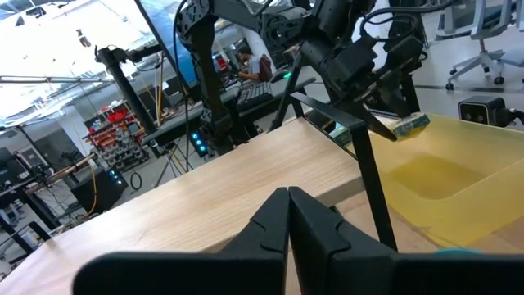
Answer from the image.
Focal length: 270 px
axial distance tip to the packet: 273 mm.
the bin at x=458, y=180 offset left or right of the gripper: Right 232 mm.
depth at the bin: 327 mm.
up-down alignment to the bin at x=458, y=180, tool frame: Down 92 mm.
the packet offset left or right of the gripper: Right 195 mm.
